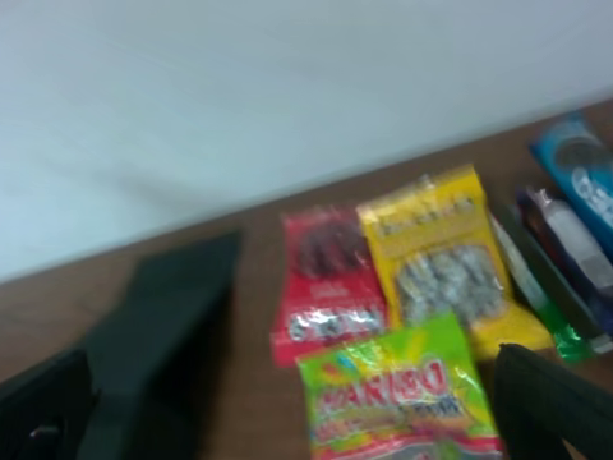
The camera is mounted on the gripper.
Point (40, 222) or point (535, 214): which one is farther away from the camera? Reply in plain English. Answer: Point (40, 222), by depth.
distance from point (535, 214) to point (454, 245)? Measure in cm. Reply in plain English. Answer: Close to 6.5cm.
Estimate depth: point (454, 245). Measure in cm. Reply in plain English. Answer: I'd say 34.8cm.
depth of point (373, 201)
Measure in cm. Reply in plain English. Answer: Point (373, 201) sits about 45.4cm away.
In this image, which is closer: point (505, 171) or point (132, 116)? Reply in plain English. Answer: Pretty sure it's point (505, 171).
